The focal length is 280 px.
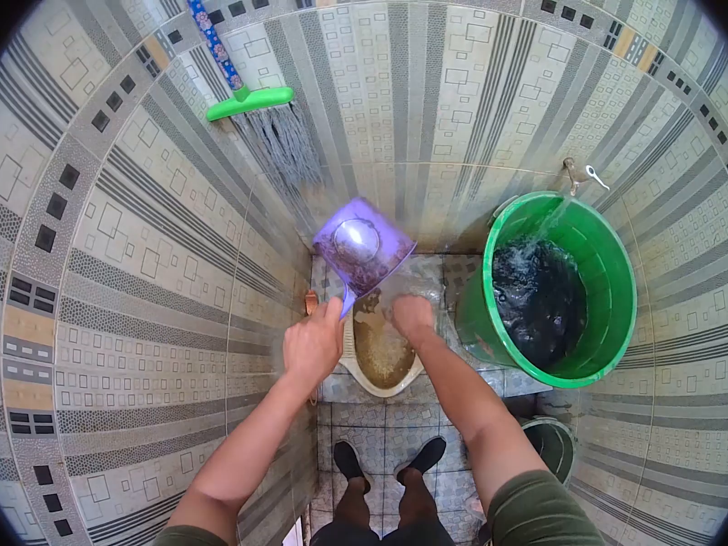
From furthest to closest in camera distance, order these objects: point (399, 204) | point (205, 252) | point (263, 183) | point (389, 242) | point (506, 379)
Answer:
point (506, 379) > point (399, 204) > point (263, 183) > point (205, 252) > point (389, 242)

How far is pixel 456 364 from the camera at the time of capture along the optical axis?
38.8 centimetres

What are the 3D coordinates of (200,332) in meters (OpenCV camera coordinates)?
(-0.309, 0.110, 0.454)

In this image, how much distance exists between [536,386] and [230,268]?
3.998 feet

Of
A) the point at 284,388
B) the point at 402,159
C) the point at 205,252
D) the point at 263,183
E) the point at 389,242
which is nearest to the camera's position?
the point at 284,388

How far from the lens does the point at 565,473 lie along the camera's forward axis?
0.656 metres

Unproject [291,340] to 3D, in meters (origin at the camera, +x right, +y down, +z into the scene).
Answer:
(-0.105, 0.098, 0.389)

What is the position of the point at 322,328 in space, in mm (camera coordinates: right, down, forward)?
(-60, 79, 395)

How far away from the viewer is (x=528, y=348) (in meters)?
0.711

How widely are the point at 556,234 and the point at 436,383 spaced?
696mm

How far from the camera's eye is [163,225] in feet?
1.169

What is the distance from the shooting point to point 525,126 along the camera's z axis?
1.520 feet

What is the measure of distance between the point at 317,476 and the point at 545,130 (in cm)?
158.4

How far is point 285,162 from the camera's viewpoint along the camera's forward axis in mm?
574

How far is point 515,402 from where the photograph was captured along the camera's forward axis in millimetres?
1249

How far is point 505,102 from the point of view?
0.418m

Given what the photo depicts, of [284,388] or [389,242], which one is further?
[389,242]

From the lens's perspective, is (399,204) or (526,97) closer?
(526,97)

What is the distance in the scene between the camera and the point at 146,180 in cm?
30.5

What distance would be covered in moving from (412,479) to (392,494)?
26.3 centimetres

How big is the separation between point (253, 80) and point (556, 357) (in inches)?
40.45

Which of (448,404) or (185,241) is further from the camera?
(185,241)

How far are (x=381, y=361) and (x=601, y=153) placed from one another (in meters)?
1.063
